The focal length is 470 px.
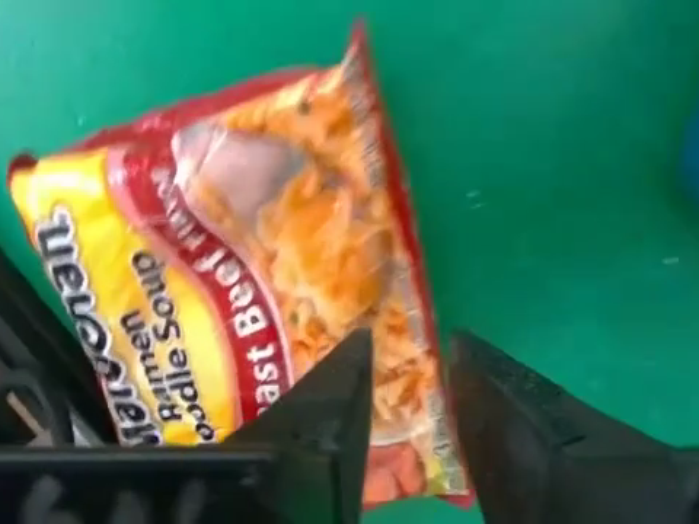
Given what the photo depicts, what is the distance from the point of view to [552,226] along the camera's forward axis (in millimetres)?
136

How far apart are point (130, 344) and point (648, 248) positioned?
149 mm

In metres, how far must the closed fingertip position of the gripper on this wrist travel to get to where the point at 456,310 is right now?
0.045

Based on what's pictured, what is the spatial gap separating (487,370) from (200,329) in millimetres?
79

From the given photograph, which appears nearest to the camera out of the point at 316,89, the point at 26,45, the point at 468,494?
the point at 316,89

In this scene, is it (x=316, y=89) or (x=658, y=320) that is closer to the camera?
(x=316, y=89)

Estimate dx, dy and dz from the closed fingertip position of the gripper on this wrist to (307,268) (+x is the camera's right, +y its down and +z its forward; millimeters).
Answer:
(-25, -18, 11)

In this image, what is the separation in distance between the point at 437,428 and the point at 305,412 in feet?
0.225

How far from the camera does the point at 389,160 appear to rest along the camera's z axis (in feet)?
0.380

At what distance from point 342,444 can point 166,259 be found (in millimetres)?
82

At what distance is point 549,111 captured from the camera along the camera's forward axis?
130 mm

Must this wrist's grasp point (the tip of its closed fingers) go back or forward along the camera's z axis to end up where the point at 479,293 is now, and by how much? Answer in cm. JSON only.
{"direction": "forward", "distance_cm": 3.7}

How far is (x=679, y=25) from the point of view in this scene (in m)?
0.117

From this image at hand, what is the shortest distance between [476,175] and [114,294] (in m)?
0.107

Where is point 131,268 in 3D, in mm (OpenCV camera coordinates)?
(-57, 2, 127)

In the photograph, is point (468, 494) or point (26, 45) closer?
point (468, 494)

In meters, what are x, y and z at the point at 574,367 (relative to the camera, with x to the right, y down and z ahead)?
(0.070, 0.033, 0.144)

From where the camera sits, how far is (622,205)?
13.0cm

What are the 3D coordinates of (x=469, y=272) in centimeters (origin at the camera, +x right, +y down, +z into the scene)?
(3.7, 0.3, 14.5)

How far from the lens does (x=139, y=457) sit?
36mm

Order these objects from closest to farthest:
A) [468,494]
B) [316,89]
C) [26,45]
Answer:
[316,89] < [468,494] < [26,45]

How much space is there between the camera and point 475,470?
8.6cm

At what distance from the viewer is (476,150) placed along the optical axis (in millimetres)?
137

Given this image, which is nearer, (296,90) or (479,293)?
(296,90)

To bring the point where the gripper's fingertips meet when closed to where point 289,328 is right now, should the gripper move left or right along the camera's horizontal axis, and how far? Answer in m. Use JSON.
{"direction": "left", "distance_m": 0.030}

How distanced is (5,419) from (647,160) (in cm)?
23.2

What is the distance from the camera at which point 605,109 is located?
0.414ft
